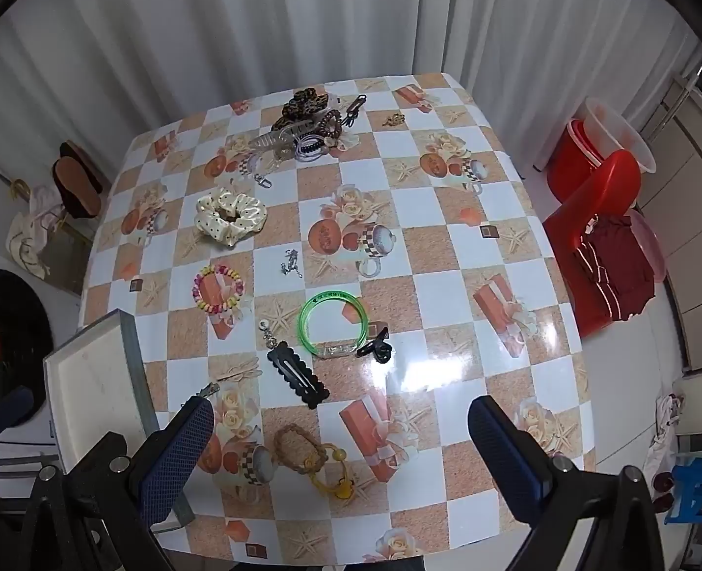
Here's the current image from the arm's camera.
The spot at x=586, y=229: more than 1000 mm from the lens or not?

No

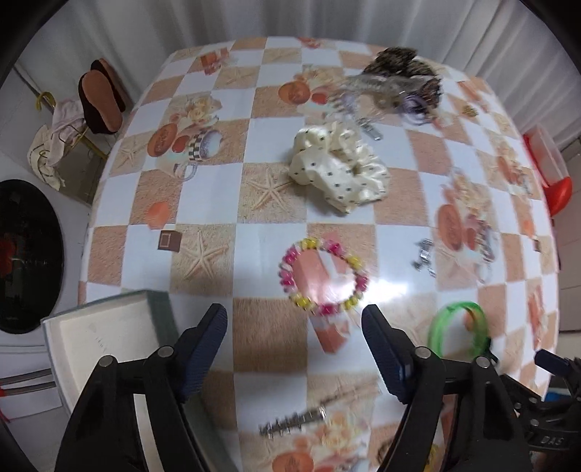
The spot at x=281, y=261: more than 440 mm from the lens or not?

No

